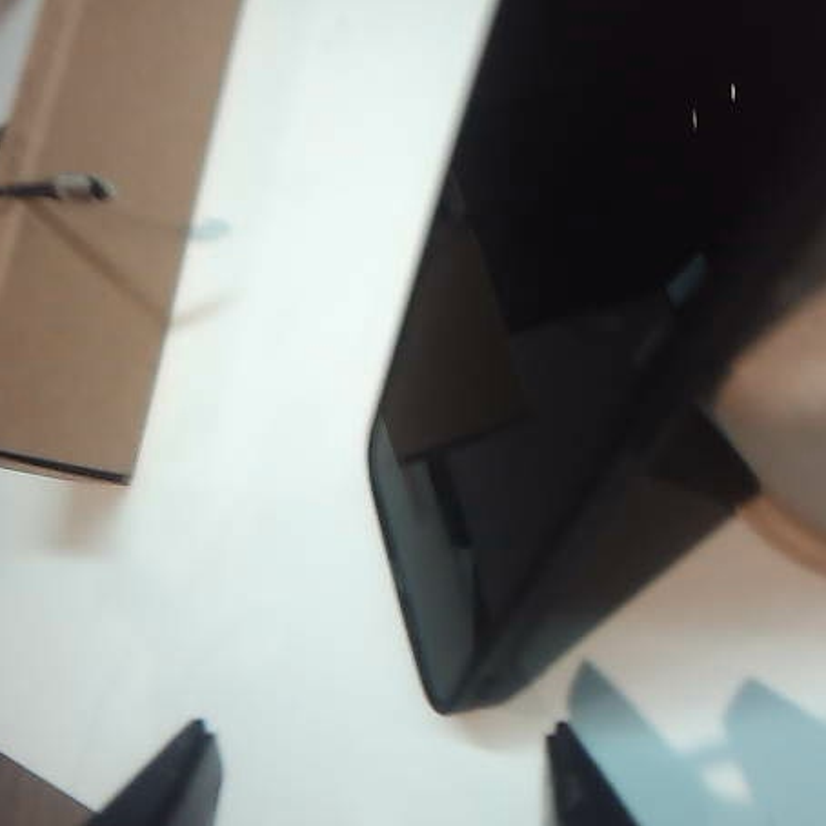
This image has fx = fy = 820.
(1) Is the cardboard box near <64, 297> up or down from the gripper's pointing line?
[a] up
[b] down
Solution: b
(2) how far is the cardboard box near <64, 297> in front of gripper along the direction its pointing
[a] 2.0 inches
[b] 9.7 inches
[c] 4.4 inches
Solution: b
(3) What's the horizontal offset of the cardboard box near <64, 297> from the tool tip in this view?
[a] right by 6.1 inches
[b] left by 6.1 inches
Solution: b
